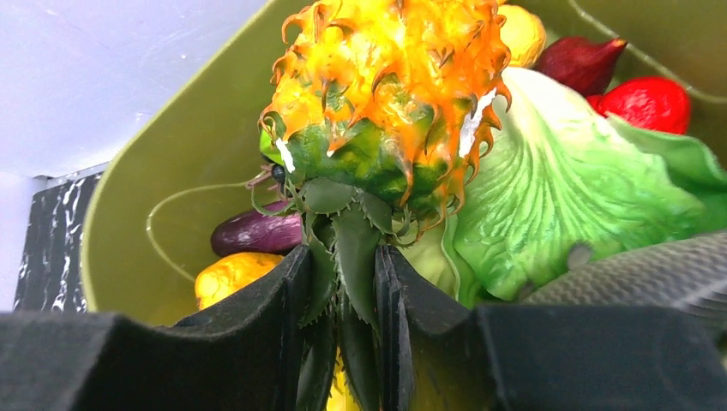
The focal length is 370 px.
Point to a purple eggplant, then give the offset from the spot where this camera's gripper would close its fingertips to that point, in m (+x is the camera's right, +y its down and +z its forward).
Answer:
(254, 232), offset (-0.084, 0.002, 0.164)

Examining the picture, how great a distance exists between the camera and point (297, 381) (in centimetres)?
10.4

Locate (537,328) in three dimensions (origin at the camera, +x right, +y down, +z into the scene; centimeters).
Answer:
(1.6, 1.1, 3.3)

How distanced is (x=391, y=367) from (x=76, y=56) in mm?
442

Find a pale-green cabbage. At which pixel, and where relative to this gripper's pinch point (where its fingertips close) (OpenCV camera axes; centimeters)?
(565, 188), offset (11.3, -2.8, 4.3)

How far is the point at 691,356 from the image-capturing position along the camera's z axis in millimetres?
32

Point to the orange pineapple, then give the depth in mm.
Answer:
(394, 94), 124 mm

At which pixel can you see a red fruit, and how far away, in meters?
[645,104], 0.210 meters

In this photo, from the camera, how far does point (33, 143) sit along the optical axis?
51.8 cm

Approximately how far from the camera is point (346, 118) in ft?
0.414

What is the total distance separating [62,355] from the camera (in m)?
0.031

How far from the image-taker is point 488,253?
0.666 feet

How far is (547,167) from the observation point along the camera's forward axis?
0.643 feet

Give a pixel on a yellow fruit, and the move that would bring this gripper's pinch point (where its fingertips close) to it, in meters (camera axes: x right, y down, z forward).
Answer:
(225, 276), offset (-0.096, 0.033, 0.128)

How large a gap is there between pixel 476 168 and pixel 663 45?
0.553 feet

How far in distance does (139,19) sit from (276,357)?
0.369 metres

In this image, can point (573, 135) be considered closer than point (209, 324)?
No

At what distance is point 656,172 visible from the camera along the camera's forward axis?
0.634ft

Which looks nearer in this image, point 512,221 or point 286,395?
point 286,395

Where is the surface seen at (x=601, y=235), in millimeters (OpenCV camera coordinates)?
(119, 13, 185)

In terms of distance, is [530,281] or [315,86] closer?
[315,86]

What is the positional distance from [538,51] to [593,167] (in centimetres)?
11.2
